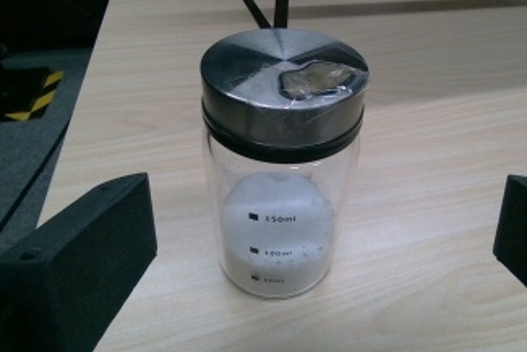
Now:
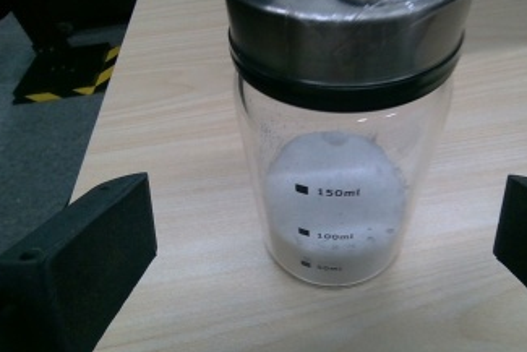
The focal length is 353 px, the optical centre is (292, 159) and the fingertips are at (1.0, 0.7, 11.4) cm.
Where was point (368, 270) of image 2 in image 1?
[305, 282]
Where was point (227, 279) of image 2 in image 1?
[187, 296]
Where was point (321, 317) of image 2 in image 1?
[268, 322]
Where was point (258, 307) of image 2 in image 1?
[214, 318]
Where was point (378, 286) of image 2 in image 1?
[313, 296]
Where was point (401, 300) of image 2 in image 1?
[331, 306]
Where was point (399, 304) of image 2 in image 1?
[330, 309]
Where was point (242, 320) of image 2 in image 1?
[201, 330]
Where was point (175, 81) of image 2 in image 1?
[136, 120]
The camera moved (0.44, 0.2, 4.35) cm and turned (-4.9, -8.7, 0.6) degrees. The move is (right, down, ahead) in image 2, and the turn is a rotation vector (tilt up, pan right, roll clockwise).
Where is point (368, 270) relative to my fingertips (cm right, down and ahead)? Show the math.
Match in image 1: (305, 282)
Lens distortion: small
Without the rotation = (305, 282) rotated by (4.9, 8.7, -0.6) degrees = (360, 250)
Disparity in y = 250 - 270 = -20 px
Pixels from centre = 250 - 159 = 91 px
Depth = (focal length * move down - pixels from centre * move ahead) / disparity = (353 * 0.2 - 91 * 4.35) / (-20) = (70.6 - 395.85) / (-20) = -325.25 / (-20) = 16.3 cm
Right of the camera = (x - centre x) * depth / focal length = (368 - 292) * 16.3 / 353 = 3.5 cm
Down from the camera = (y - centre y) * depth / focal length = (270 - 159) * 16.3 / 353 = 5.1 cm
From the fingertips = (right, down, depth) - fingertips = (3.5, 5.1, 16.3) - (1.0, 0.7, 11.4) = (2.5, 4.4, 4.9) cm
Between the fingers? no
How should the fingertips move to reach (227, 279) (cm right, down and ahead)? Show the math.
Match in image 1: (187, 296)
Lens distortion: small
Without the rotation = (187, 296) rotated by (4.9, 8.7, -0.6) degrees = (247, 259)
Disparity in x = 247 - 227 = 20 px
Pixels from centre = 247 - 292 = -45 px
Depth = (focal length * move right - pixels from centre * move ahead) / disparity = (353 * 0.44 - (-45) * 4.35) / 20 = (155.32 - (-195.75)) / 20 = 351.07 / 20 = 17.6 cm
Right of the camera = (x - centre x) * depth / focal length = (227 - 292) * 17.6 / 353 = -3.2 cm
Down from the camera = (y - centre y) * depth / focal length = (279 - 159) * 17.6 / 353 = 6.0 cm
From the fingertips = (right, down, depth) - fingertips = (-3.2, 6.0, 17.6) - (1.0, 0.7, 11.4) = (-4.2, 5.3, 6.2) cm
Between the fingers? no
